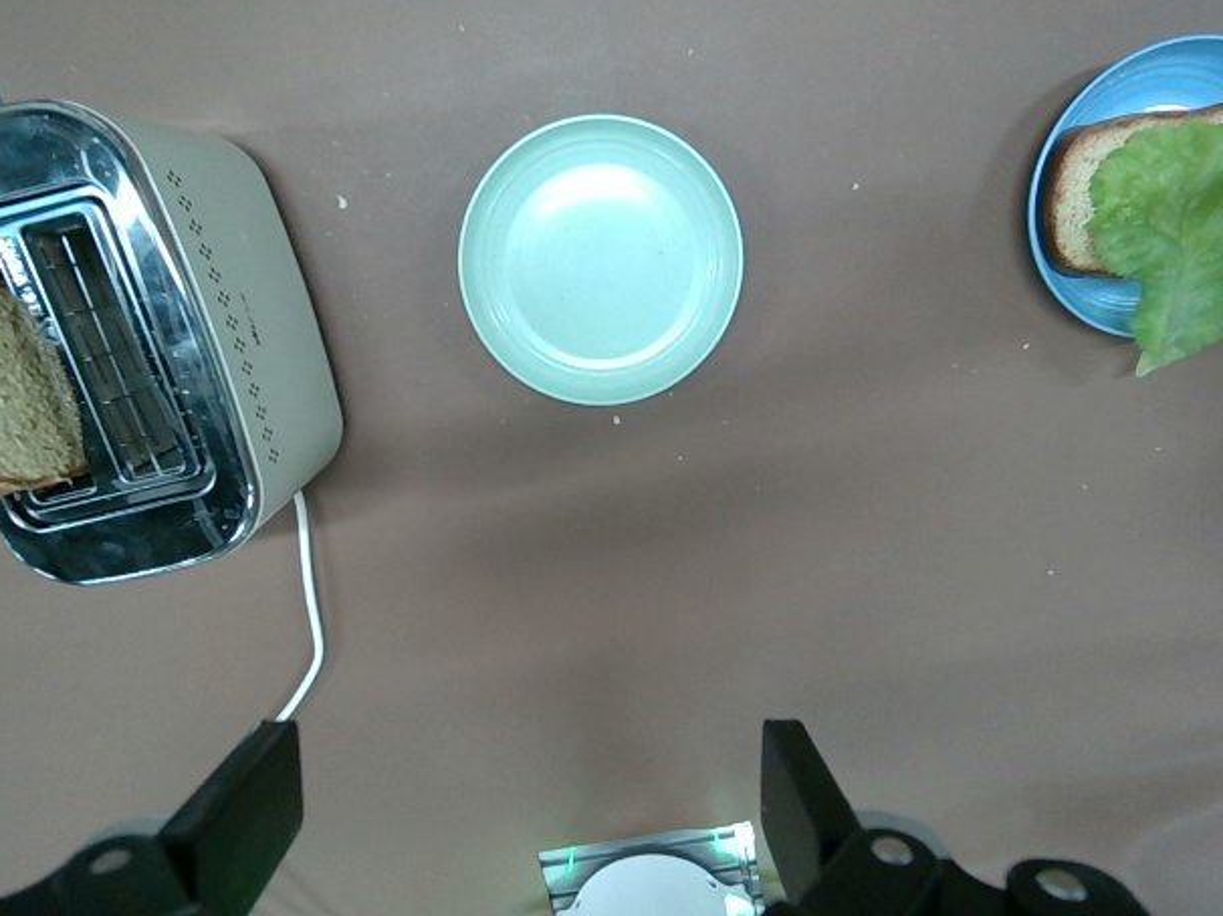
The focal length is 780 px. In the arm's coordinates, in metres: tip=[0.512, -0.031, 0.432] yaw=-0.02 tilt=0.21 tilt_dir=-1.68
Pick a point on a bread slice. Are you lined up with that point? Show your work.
Bread slice: at (5, 412)
Spot straight below the gripper: (580, 350)
Gap right in the picture: about -0.289 m
Gap up in the picture: about 0.010 m (measured parallel to the ground, though from here the point appears below the landing spot)
Picture right, in the arm's axes = (cos(yaw), sin(yaw)) = (cos(-0.02), sin(-0.02)) = (1.000, -0.020)
Picture up, in the arm's axes = (-sin(yaw), cos(yaw)) = (0.020, 1.000)
Move = gap right * picture right + gap up * picture up = -0.289 * (1.000, -0.020) + 0.010 * (0.020, 1.000) = (-0.289, 0.016) m
New position = tip + move = (0.512, -0.031) + (-0.289, 0.016) = (0.223, -0.015) m
Length of the move = sqrt((-0.289)^2 + 0.016^2) = 0.289 m
Lined up (within 0.02 m)? 0.289 >= 0.02, so no
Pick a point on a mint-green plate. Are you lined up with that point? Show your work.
Mint-green plate: at (602, 241)
Spot straight below the gripper: (580, 350)
Gap right in the picture: about 0.016 m
Gap up in the picture: about 0.078 m
Picture right, in the arm's axes = (cos(yaw), sin(yaw)) = (cos(-0.02), sin(-0.02)) = (1.000, -0.020)
Picture up, in the arm's axes = (-sin(yaw), cos(yaw)) = (0.020, 1.000)
Move = gap right * picture right + gap up * picture up = 0.016 * (1.000, -0.020) + 0.078 * (0.020, 1.000) = (0.018, 0.078) m
New position = tip + move = (0.512, -0.031) + (0.018, 0.078) = (0.530, 0.047) m
Length of the move = sqrt(0.018^2 + 0.078^2) = 0.080 m
Lined up (within 0.02 m)? 0.080 >= 0.02, so no
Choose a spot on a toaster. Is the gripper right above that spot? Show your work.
Toaster: at (136, 235)
Spot straight below the gripper: (580, 350)
Gap right in the picture: about -0.216 m
Gap up in the picture: about 0.096 m
Picture right, in the arm's axes = (cos(yaw), sin(yaw)) = (cos(-0.02), sin(-0.02)) = (1.000, -0.020)
Picture up, in the arm's axes = (-sin(yaw), cos(yaw)) = (0.020, 1.000)
Move = gap right * picture right + gap up * picture up = -0.216 * (1.000, -0.020) + 0.096 * (0.020, 1.000) = (-0.214, 0.100) m
New position = tip + move = (0.512, -0.031) + (-0.214, 0.100) = (0.298, 0.069) m
Length of the move = sqrt((-0.214)^2 + 0.100^2) = 0.236 m
Lined up (within 0.02 m)? 0.236 >= 0.02, so no
